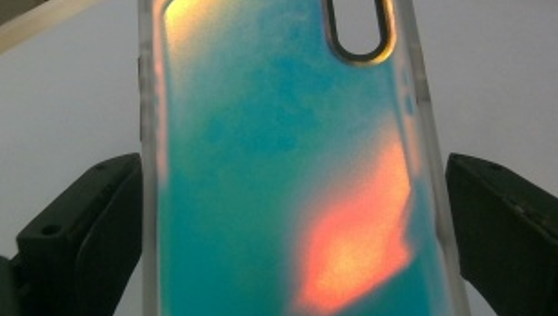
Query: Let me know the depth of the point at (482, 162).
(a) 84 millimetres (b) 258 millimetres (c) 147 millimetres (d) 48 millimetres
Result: a
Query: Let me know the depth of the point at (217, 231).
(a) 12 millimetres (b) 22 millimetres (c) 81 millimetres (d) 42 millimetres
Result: c
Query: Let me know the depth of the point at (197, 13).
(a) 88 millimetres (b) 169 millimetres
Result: a
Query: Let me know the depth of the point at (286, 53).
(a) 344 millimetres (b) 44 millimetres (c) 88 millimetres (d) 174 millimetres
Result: c
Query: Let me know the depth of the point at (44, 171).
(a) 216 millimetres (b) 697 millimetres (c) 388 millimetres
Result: a
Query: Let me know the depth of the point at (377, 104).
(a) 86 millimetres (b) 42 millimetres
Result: a
